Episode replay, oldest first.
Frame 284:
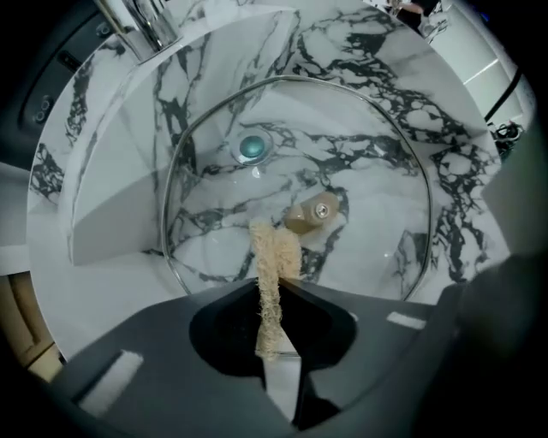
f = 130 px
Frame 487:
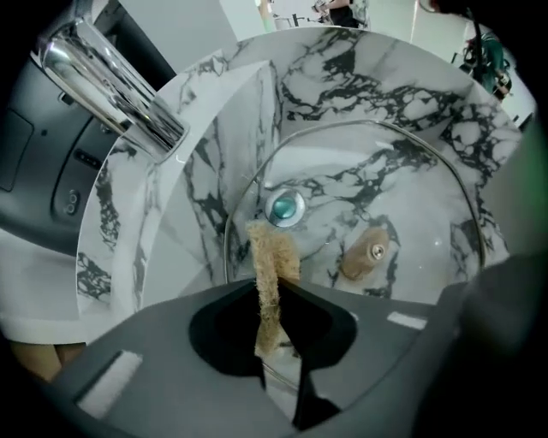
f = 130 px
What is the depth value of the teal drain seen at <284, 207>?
18.6 cm
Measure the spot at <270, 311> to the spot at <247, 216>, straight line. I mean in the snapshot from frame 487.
11.7 cm
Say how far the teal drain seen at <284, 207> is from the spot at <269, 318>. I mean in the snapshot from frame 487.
13.9 cm
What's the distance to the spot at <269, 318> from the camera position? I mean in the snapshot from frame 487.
8.6 cm
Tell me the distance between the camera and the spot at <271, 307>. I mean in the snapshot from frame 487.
8.6 cm
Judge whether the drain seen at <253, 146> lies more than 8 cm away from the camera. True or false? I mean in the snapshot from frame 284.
True
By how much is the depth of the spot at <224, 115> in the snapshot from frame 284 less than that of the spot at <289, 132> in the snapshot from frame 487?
9.5 cm
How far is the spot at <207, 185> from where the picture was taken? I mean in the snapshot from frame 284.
16.2 cm
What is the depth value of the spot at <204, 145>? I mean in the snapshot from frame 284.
13.9 cm
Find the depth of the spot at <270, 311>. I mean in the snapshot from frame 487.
8.6 cm
